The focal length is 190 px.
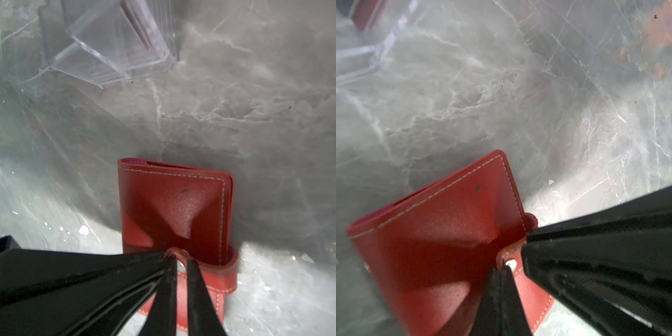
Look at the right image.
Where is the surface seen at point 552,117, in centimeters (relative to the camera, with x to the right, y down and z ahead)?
(3.8, -3.7, 14.8)

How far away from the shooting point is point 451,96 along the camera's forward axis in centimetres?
10.4

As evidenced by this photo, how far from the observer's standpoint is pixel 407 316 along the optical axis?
76 mm

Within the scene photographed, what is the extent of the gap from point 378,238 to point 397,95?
0.200ft

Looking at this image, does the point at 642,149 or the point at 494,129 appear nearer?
the point at 494,129

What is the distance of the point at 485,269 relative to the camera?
0.308ft

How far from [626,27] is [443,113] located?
24.3cm

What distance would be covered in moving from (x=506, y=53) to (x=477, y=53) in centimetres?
2.2

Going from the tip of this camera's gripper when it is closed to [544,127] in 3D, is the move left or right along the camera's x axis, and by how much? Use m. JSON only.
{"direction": "right", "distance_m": 0.031}

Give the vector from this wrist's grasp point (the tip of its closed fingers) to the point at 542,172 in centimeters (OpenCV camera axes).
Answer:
(3.0, -4.8, 4.8)

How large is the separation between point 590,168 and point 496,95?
0.365 ft

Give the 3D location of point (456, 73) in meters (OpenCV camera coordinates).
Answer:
(-0.027, -0.050, 0.106)

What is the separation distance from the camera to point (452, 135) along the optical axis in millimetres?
105

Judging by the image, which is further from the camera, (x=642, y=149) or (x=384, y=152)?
(x=642, y=149)

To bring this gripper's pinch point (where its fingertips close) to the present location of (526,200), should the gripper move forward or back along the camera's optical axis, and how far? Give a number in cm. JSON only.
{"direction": "forward", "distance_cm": 3.9}

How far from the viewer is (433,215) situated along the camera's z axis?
0.265ft

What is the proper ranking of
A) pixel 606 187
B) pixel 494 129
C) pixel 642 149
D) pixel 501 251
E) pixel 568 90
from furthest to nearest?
pixel 642 149 → pixel 606 187 → pixel 568 90 → pixel 494 129 → pixel 501 251

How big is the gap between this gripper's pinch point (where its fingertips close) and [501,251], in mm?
11

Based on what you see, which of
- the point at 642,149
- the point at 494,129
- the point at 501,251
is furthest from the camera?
the point at 642,149

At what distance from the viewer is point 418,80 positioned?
9.5cm

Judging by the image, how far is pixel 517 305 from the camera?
69 mm

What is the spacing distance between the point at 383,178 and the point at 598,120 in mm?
183

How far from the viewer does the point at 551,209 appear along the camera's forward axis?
146 mm

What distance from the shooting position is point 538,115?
140 mm

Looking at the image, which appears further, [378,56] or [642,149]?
[642,149]

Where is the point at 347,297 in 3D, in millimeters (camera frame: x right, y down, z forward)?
(-67, 52, 79)

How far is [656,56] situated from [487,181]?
1.057ft
